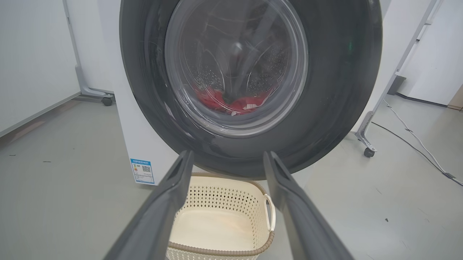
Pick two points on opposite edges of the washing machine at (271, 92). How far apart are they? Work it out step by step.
True span ≈ 50.1 cm
Opposite edges: (114, 92), (370, 92)
Span in the image = 370 - 114 = 256 px
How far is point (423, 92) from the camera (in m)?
2.235
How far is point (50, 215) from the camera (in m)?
0.443
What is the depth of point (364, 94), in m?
0.254
